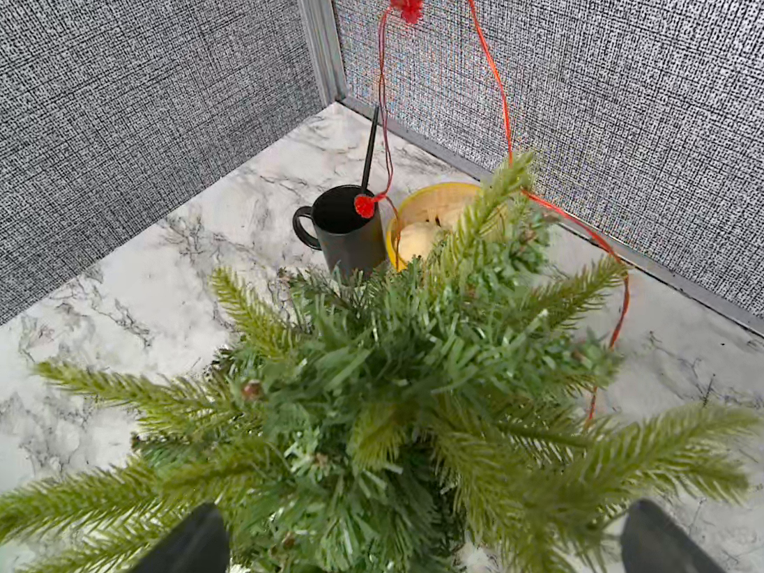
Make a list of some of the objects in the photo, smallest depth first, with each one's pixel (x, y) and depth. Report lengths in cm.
- dark gray mug: [350, 243], 56.5 cm
- yellow bowl: [431, 202], 64.1 cm

